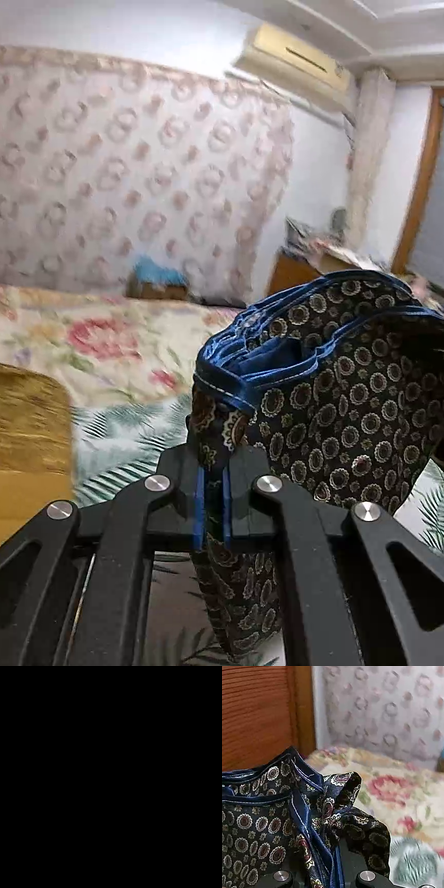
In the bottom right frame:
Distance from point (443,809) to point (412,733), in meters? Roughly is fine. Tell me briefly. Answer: Best guess: 1.1m.
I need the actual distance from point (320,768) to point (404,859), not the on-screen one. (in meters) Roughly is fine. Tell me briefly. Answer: I'd say 0.8m.
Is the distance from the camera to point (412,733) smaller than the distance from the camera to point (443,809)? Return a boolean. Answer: False
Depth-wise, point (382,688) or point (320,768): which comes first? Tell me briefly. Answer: Point (320,768) is closer to the camera.
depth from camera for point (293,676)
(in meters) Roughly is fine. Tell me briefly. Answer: 1.1m.
